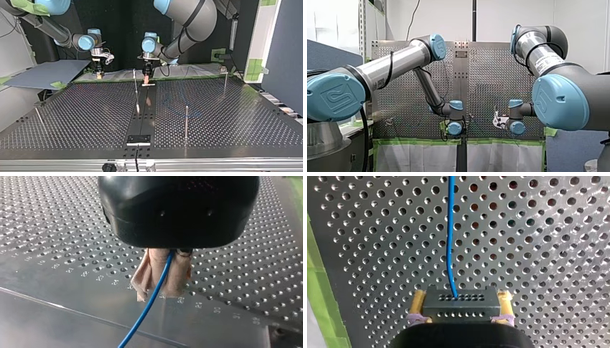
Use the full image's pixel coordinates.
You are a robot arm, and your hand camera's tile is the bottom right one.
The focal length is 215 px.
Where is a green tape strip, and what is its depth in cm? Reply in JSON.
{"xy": [321, 294], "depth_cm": 30.5}
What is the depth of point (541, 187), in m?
0.219
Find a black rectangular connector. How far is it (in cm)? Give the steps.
Position in the image: (460, 308)
Edge pixels: (423, 303), (498, 303)
Apparent size = 498 − 423 = 75 px
Actual size ≈ 4.1 cm
Depth = focal length × actual size / apparent size = 215 × 4.1 / 75 = 11.8 cm
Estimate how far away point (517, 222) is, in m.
0.237
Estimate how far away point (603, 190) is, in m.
0.216
